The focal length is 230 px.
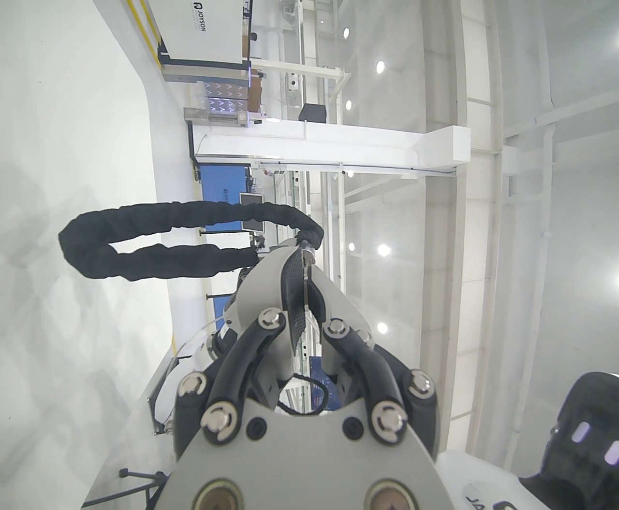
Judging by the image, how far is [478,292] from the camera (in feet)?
16.61

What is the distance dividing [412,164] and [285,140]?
2772 mm

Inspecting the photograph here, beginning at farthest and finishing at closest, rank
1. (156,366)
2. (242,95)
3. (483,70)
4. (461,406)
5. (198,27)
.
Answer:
(461,406), (483,70), (242,95), (198,27), (156,366)

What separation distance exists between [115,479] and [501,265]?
657.7 centimetres

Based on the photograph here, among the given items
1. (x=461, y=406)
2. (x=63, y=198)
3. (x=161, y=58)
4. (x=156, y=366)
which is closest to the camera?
(x=63, y=198)

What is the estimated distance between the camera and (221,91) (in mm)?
3335

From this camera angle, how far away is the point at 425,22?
4989 millimetres

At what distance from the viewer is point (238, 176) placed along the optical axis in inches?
171.58

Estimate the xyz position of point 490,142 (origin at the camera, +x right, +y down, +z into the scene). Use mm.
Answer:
(3937, -2660, 4697)

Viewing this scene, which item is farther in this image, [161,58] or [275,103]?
[275,103]

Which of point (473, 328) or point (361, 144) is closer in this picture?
point (361, 144)

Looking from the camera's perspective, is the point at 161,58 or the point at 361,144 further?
the point at 361,144

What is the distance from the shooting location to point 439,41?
487.5 centimetres

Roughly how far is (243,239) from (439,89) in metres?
5.66

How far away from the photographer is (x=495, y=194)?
16.107ft

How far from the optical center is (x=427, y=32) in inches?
197.33

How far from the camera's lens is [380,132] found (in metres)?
4.60

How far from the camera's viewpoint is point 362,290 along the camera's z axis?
22.659 ft

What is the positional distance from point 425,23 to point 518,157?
3844mm

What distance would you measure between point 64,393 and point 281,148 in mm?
4606

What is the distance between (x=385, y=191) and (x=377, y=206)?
20.39 inches

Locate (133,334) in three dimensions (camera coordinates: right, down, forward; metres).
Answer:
(-0.287, 0.115, 0.373)

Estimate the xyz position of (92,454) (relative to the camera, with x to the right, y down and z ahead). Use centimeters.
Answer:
(-24.3, 21.4, 23.4)
